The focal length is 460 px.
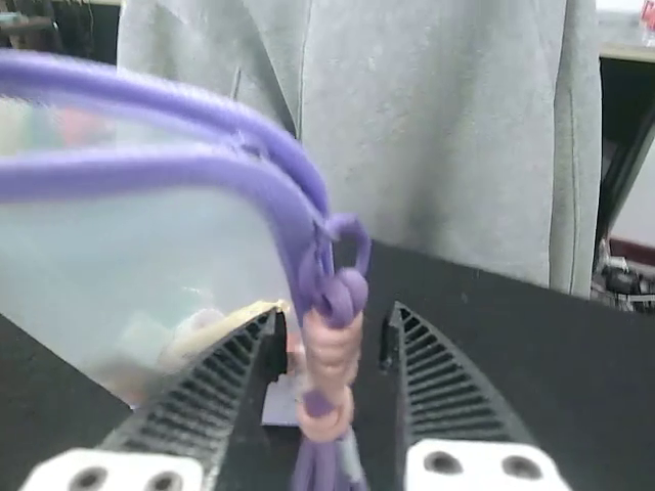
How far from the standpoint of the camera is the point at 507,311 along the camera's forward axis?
308mm

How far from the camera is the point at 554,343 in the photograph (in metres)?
0.287

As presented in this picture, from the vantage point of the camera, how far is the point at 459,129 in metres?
0.456

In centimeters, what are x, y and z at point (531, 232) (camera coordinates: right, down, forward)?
(23.5, -0.8, 52.1)

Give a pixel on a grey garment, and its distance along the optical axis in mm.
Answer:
[430,123], 459 mm

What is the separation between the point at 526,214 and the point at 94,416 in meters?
0.446

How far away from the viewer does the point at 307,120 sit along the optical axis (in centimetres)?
50.2

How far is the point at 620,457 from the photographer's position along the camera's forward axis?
9.14 inches

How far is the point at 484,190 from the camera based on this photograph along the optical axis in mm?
494

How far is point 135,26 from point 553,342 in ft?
1.677

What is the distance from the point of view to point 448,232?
54.4cm

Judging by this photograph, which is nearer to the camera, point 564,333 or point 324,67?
point 564,333

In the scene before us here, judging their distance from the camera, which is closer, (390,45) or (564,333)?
(564,333)

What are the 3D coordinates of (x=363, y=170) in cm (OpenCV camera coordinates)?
(4.7, -7.7, 51.6)

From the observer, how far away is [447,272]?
1.109ft

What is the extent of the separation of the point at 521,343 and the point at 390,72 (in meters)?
0.267

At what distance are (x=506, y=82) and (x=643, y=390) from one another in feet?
0.903
